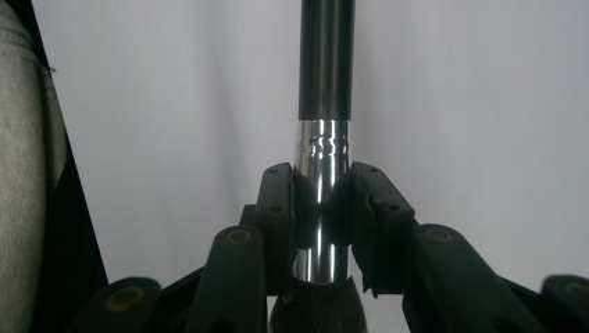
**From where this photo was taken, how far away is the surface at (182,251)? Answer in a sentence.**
From where the picture was taken, the surface at (182,251) is about 19.3 centimeters away.

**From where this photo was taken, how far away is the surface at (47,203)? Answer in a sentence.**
From where the picture was taken, the surface at (47,203) is about 23.6 centimeters away.

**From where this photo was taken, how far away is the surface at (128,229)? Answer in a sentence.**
From where the picture was taken, the surface at (128,229) is about 18.9 centimeters away.

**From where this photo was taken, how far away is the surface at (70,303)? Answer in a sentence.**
From where the picture was taken, the surface at (70,303) is about 25.2 centimeters away.

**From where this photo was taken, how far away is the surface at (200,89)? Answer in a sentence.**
From where the picture was taken, the surface at (200,89) is about 18.5 centimeters away.

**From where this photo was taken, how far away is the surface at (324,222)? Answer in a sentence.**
From where the picture was taken, the surface at (324,222) is about 7.8 centimeters away.

